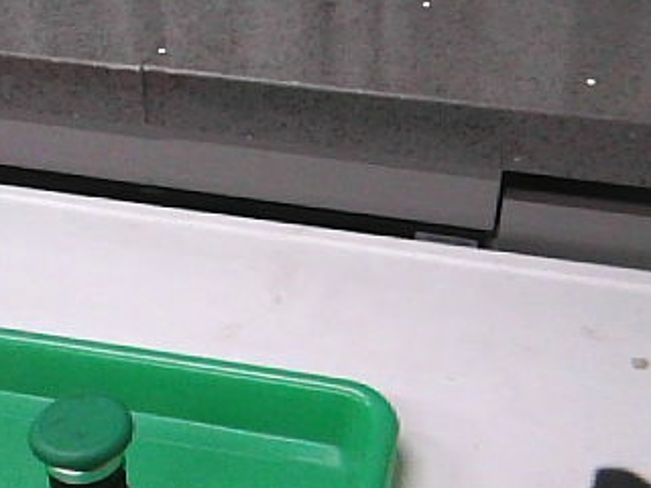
Query: Distance of the green button at (78, 432) from the lens?
A) 14.7 in
B) 30.4 in
C) 7.1 in
Result: A)
Query: How much jaw opening does the green button at (78, 432) require?
A) 0.7 in
B) 6.5 in
C) 1.5 in
D) 3.1 in
Result: C)
